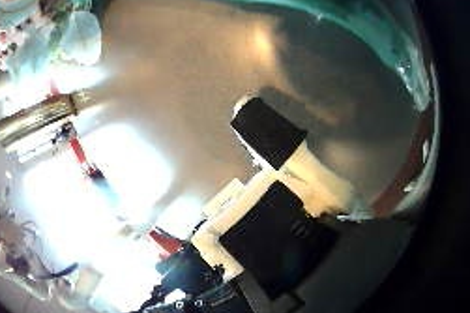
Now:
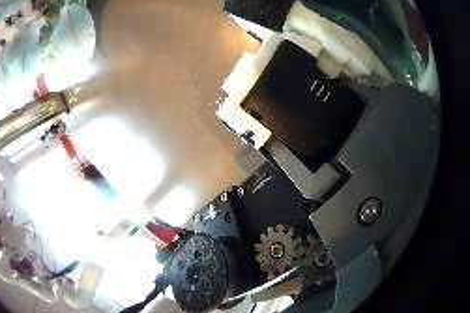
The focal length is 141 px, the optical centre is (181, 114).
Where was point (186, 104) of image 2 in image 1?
[191, 113]
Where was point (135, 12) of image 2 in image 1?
[141, 17]
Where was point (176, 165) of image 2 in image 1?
[183, 177]
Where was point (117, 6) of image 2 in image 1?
[123, 11]
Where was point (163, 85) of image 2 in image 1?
[168, 92]
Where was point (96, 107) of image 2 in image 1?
[105, 111]
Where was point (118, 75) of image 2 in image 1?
[125, 82]
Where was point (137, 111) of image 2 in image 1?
[142, 119]
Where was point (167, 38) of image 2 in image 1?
[172, 43]
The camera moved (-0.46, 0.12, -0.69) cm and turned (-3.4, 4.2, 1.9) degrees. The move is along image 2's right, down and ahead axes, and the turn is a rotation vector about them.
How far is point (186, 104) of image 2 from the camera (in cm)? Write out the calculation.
In image 1: (191, 113)
Lens distortion: small
With the camera's turn undone = (191, 113) rotated by (3.4, -4.2, -1.9) degrees = (180, 104)
Parallax in x = 180 − 186 = -6 px, too small to triangulate
Depth by eye ≈ 12.0 cm
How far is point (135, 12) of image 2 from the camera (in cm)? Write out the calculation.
In image 1: (141, 17)
Lens distortion: too large to triangulate
Depth by eye ≈ 10.5 cm
